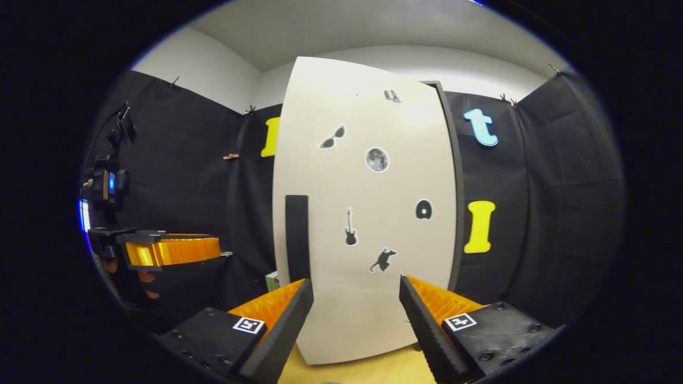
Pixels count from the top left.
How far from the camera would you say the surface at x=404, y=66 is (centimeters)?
91.8
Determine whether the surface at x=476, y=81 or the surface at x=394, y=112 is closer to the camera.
surface at x=394, y=112
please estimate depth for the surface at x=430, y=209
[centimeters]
30.2
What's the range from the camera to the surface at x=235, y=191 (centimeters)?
96.9
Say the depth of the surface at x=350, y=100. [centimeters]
29.6
